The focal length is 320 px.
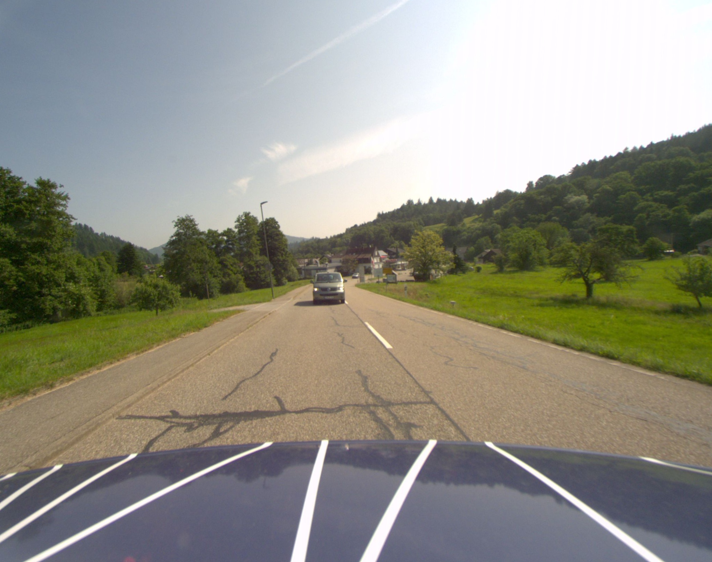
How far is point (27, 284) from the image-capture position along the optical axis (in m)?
34.5

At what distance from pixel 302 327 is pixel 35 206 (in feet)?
153

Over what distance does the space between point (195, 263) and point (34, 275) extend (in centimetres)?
2726

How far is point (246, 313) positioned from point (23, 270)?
3985 cm

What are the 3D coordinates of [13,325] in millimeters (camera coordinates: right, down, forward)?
(-40611, 5277, 33904)

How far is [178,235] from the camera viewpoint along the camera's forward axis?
60722 mm

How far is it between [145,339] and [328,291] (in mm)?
11003

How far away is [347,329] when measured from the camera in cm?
1044

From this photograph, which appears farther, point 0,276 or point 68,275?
point 68,275

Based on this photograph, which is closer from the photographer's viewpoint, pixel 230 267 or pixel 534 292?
pixel 534 292

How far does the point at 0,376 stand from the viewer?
4.78 metres

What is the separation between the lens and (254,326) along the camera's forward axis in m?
10.8

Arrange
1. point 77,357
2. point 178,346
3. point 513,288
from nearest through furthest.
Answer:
1. point 77,357
2. point 178,346
3. point 513,288

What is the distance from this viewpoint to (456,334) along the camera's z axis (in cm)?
992

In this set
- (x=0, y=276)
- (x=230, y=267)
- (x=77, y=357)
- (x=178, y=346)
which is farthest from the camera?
(x=230, y=267)

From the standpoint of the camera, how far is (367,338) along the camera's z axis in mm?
8938

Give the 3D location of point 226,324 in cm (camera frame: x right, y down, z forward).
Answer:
(-490, 163, 1151)

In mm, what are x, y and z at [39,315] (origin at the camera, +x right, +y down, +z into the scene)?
(-40371, 4409, 36751)

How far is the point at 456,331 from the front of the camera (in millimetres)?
10381

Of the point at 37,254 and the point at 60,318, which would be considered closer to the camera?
the point at 37,254

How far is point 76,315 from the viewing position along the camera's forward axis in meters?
39.4

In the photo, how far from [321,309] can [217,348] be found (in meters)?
9.57

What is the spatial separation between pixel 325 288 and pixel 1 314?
133 ft
